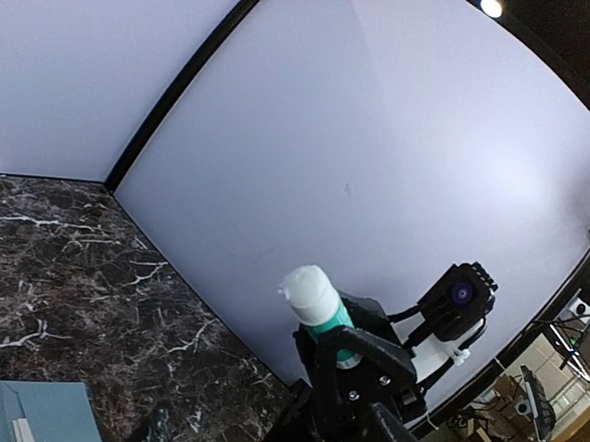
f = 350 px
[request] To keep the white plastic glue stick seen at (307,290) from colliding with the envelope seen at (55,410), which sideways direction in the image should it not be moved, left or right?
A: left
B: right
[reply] A
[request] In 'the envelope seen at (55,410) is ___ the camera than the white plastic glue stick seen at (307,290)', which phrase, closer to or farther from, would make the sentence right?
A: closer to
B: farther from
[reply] B
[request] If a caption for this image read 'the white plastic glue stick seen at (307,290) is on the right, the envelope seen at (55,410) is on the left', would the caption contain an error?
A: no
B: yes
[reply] A
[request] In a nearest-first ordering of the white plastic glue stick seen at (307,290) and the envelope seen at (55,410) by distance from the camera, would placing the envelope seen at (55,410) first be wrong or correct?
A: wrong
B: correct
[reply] A
